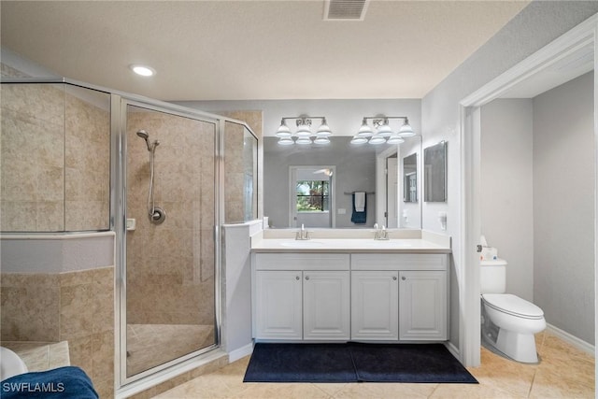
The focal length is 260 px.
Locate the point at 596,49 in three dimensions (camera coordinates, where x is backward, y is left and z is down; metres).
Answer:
(-1.10, -1.28, -0.65)

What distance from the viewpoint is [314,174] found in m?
2.77

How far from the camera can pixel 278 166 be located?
279 cm

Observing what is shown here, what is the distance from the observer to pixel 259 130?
9.12 ft

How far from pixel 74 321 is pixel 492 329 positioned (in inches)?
124

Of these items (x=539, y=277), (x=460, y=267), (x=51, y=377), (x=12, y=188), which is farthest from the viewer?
(x=539, y=277)

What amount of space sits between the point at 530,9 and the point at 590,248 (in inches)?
78.4

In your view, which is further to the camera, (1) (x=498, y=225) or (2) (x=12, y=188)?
(1) (x=498, y=225)

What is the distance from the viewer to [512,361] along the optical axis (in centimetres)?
204

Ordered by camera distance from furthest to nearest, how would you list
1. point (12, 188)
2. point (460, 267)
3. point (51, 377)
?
1. point (460, 267)
2. point (12, 188)
3. point (51, 377)

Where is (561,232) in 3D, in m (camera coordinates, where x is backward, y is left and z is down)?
(-2.38, -2.42, 0.30)

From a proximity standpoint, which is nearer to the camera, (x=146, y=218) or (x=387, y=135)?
(x=146, y=218)

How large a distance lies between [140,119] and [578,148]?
11.9 feet

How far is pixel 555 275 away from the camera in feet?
7.96

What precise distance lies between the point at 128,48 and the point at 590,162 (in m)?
3.77

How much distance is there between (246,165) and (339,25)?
1379mm

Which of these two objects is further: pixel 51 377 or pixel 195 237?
pixel 195 237

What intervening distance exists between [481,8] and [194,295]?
2.90 metres

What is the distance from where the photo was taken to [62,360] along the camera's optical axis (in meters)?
1.25

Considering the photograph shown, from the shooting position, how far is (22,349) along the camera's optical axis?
4.25 feet

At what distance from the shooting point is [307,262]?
2199mm

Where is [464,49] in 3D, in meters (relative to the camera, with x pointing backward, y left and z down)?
(-1.87, -1.21, -1.09)

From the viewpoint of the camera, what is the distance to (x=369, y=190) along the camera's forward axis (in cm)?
277
